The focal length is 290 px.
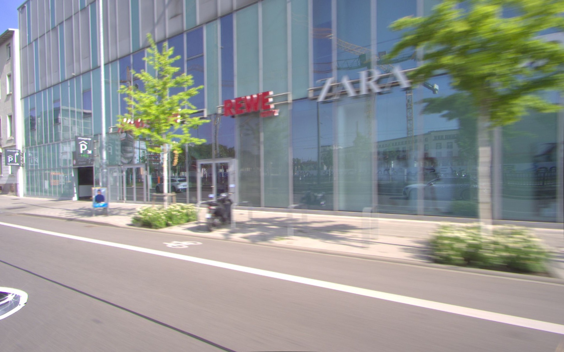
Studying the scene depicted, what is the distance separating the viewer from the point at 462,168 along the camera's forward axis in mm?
8967

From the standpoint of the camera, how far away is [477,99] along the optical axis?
238 inches

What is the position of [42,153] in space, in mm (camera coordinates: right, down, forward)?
(-21549, -2397, 25943)

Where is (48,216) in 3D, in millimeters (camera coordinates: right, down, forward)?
(-11309, 1647, 13921)

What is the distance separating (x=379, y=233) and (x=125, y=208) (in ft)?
44.0

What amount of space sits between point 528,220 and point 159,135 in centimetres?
1235

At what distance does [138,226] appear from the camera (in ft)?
34.1

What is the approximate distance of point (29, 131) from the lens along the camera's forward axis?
27.3 meters

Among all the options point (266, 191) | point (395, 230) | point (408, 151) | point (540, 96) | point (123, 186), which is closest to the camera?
point (540, 96)

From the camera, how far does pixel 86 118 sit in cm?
2152

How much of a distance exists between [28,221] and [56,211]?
3.37 metres

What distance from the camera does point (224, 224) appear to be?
33.4 feet

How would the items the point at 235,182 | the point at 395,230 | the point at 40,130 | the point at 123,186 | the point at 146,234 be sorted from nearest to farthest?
the point at 395,230 < the point at 146,234 < the point at 235,182 < the point at 123,186 < the point at 40,130

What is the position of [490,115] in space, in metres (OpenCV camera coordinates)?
(4.75, -1.45, 6.57)

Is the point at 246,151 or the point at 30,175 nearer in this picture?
the point at 246,151

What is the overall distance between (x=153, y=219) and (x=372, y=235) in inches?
287

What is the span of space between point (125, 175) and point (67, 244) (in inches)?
489

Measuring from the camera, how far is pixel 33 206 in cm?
1900

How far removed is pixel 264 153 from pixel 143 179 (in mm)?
9106

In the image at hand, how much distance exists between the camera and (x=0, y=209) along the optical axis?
58.7ft

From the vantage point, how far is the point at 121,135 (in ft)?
62.5

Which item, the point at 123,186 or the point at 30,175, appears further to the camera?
the point at 30,175

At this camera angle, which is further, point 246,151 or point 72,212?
point 72,212
